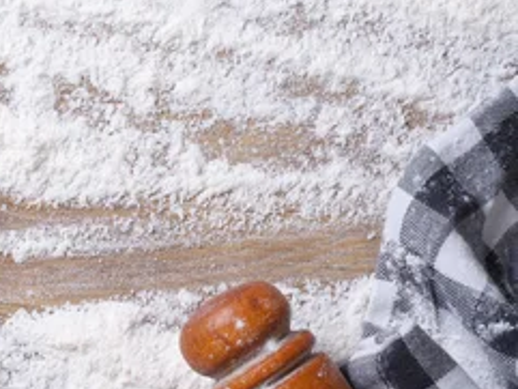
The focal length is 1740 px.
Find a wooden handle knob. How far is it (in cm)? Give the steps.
Position in the image: (243, 340)
Endpoints: (194, 370), (289, 314)
Span in pixels = sqrt((289 - 194)^2 + (370 - 314)^2) = 110 px
Real span ≈ 3.6 cm
Distance = focal length * real span / span in pixels = 1740 * 3.6 / 110 = 56.9 cm
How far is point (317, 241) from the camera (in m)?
0.646
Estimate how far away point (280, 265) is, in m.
0.646
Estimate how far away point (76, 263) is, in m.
0.650
